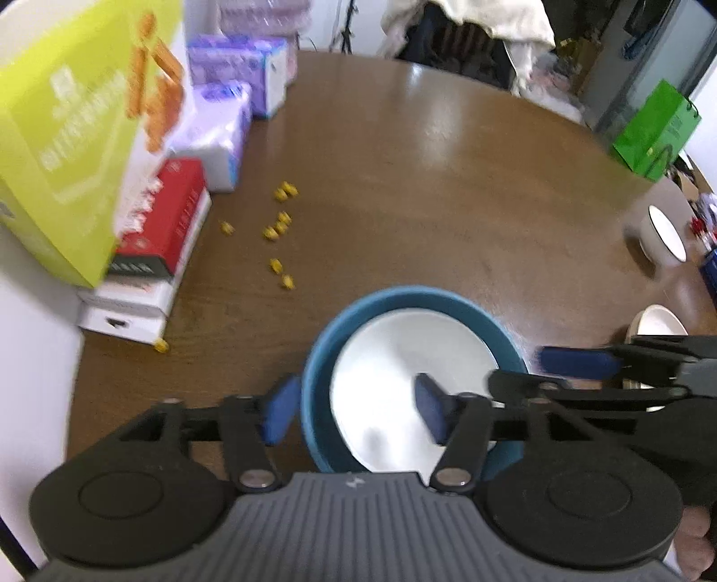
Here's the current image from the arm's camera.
(1) So how far is the white dish at (403, 358) from the spot at (584, 526) in centimeters? Number only.
Solution: 15.6
(2) Depth of the blue bowl at (403, 296) from the viewer in centimeters? Number only.
Solution: 21.7
(3) What's the z-distance of the red box at (166, 215) from the camera in centimeters? Number only.
Solution: 23.2
